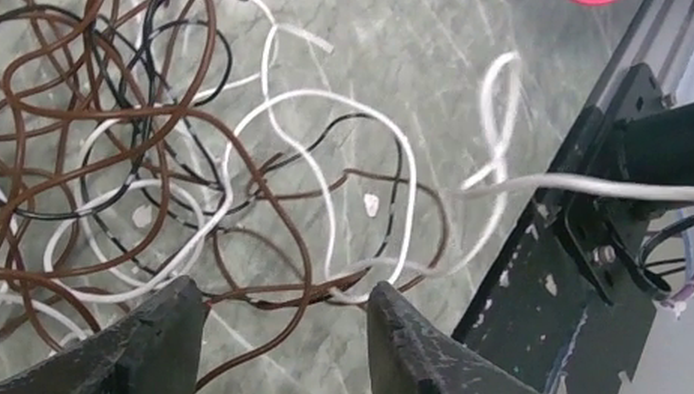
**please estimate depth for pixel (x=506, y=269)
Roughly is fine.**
Approx. 34 centimetres.

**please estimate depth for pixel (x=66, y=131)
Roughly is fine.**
Approx. 20 centimetres.

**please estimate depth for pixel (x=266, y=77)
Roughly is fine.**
Approx. 26 centimetres.

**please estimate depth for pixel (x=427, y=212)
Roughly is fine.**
Approx. 31 centimetres.

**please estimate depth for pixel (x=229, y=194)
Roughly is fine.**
Approx. 24 centimetres.

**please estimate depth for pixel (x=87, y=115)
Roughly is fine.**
Approx. 20 centimetres.

